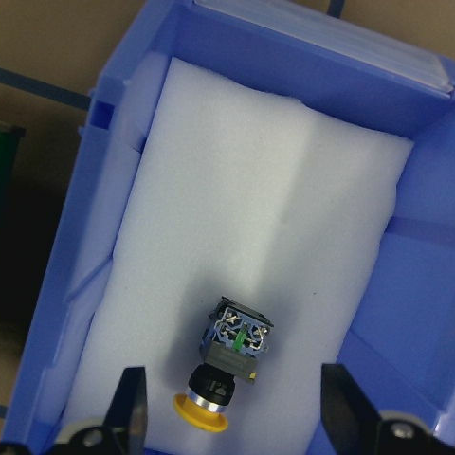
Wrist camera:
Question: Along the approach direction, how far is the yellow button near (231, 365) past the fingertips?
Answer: 4.3 in.

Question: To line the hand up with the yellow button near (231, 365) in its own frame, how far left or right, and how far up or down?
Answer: 0.3 in right, 1.6 in down.

